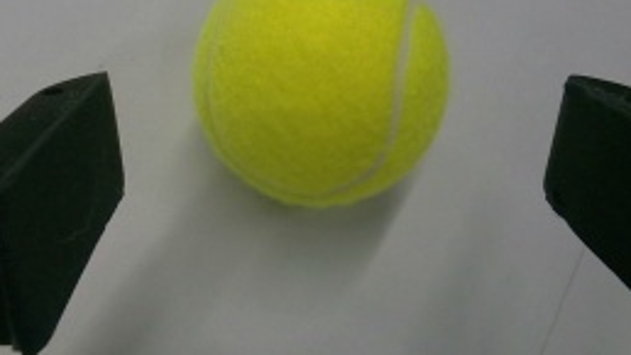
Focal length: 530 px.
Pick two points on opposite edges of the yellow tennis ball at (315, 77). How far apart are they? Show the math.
Real size ≈ 6.2 cm
Endpoints: (194, 77), (448, 77)
Apparent size = 448 − 194 = 254 px
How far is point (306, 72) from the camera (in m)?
0.112
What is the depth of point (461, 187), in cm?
17.8
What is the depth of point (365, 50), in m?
0.113
